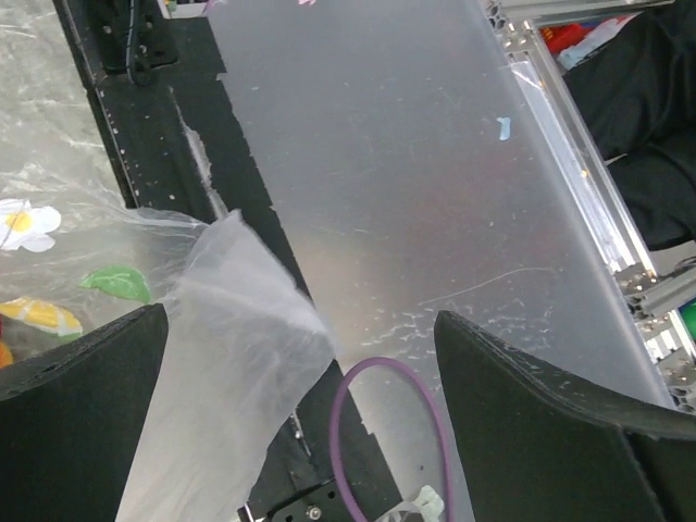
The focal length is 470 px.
Depth of the spot at column 173, row 349 from the viewer? Use m.

0.376 metres

Of the two, the spot at column 147, row 298 and the spot at column 595, row 255, which one is farther back?

The spot at column 595, row 255

Depth estimate for the spot at column 110, row 501, please. Use m.

0.109 metres

From the camera, how far is the spot at column 79, row 302? Use m.

0.364 metres

Kindly provide the distance between the spot at column 81, row 438 and the spot at column 110, row 501. Use m.

0.026 metres

Estimate how far from the lens the spot at column 585, row 398 is. Use m.

0.082 metres

Work out how far the spot at column 81, row 438 is from the camera's viewpoint. Use m.

0.094 metres

Tell me the distance between the spot at column 595, row 255 and the spot at column 173, row 349. Use m.

0.508 metres

